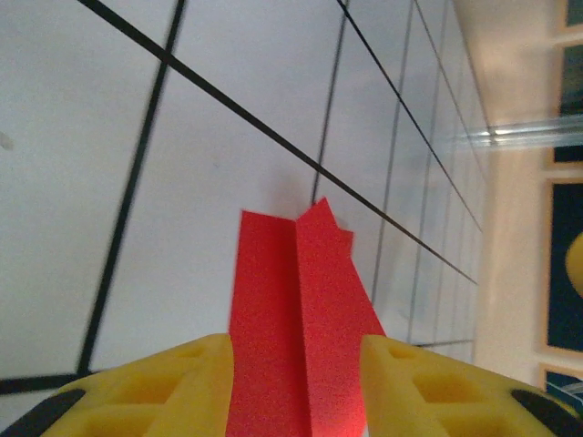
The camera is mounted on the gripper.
The depth at the paper plane at (301, 309) is 182 millimeters.
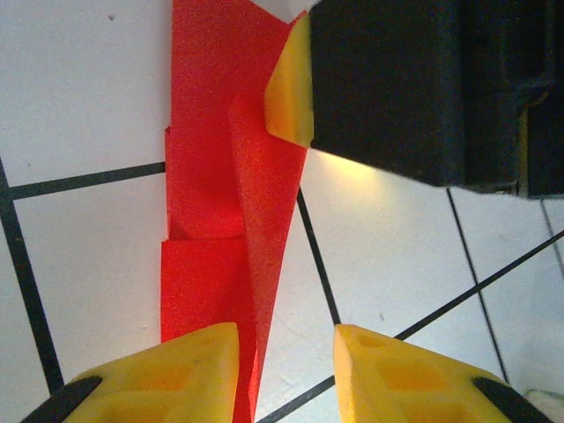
The depth at the narrow pointed wedge at (220, 220) is 128 millimeters.
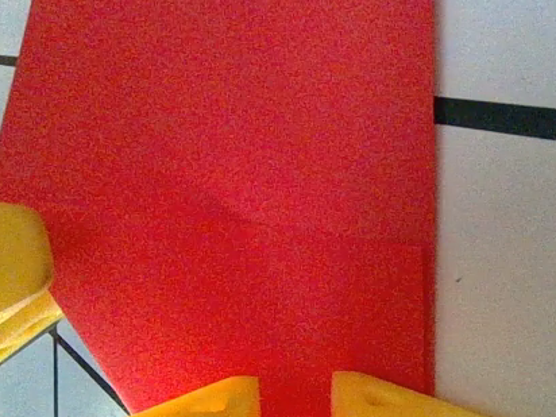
The depth at point (46, 394) is 218 millimeters.
